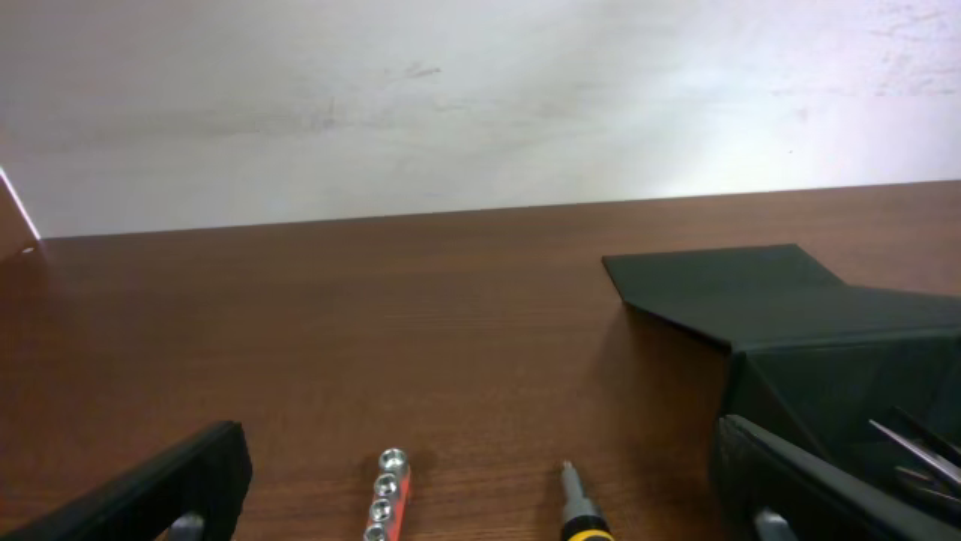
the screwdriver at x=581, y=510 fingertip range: 17.6 cm
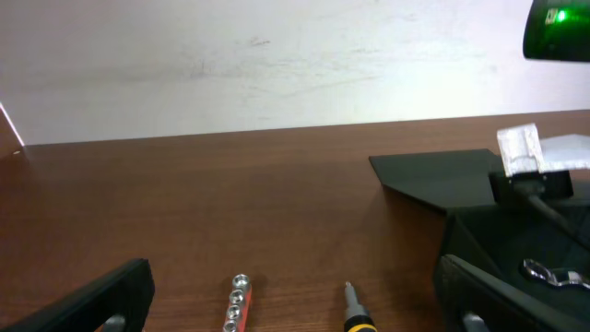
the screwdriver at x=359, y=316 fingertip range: 17.3 cm
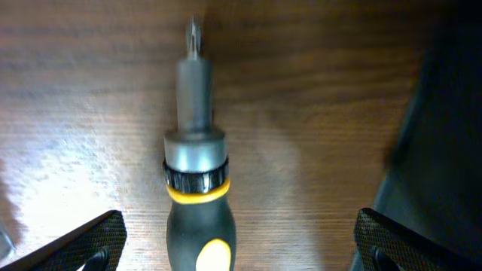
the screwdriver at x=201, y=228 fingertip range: 1.5 cm
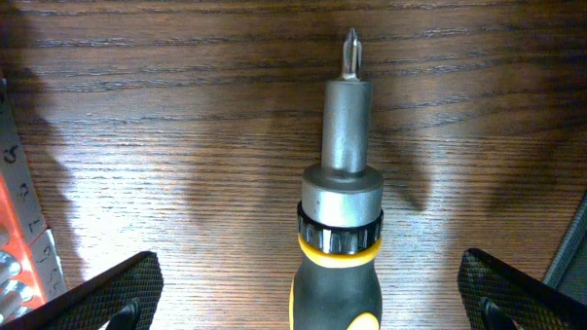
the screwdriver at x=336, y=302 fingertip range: 1.3 cm
